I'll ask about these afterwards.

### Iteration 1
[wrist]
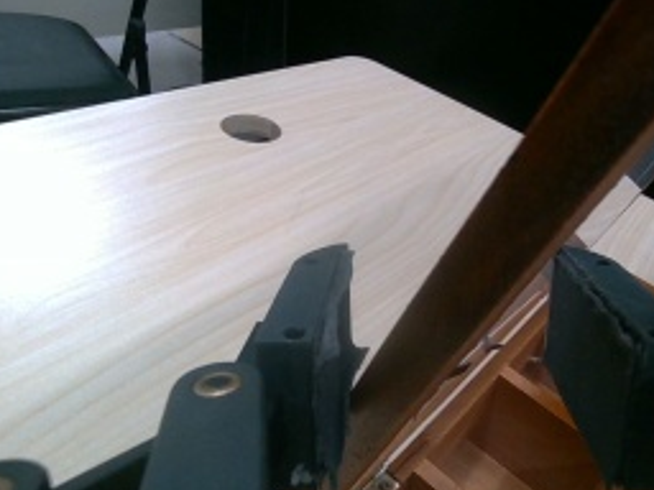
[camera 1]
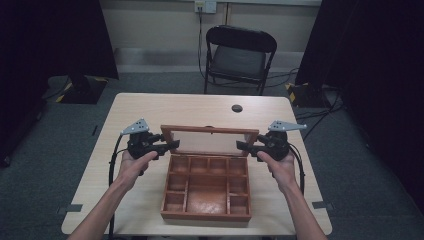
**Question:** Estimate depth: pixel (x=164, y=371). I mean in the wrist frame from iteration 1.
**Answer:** roughly 271 mm

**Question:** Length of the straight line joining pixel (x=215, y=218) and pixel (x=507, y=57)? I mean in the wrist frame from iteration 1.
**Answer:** roughly 863 mm


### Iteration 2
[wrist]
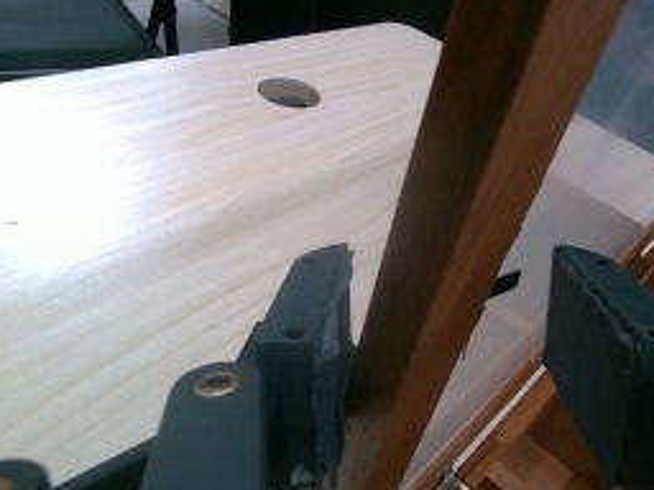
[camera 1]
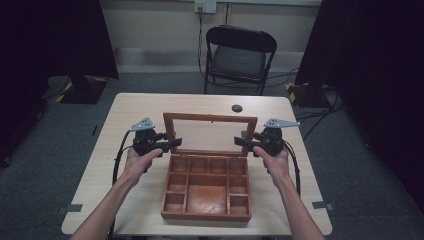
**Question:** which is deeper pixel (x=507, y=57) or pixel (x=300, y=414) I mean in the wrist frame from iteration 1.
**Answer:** pixel (x=507, y=57)

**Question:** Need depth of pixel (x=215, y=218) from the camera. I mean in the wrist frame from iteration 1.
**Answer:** roughly 372 mm

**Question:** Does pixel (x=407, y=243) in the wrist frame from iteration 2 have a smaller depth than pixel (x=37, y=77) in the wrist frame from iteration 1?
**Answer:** yes

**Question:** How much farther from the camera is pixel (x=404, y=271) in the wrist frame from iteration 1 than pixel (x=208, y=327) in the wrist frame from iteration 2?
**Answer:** 100 mm

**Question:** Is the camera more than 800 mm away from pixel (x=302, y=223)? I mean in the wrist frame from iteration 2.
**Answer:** no

